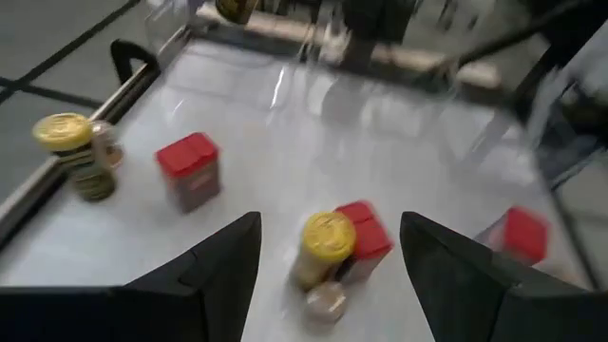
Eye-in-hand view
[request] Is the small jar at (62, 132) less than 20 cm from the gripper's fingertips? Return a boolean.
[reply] false
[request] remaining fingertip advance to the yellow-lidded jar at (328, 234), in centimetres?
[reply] approximately 15.7 cm
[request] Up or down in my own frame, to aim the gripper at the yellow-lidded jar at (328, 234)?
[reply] down
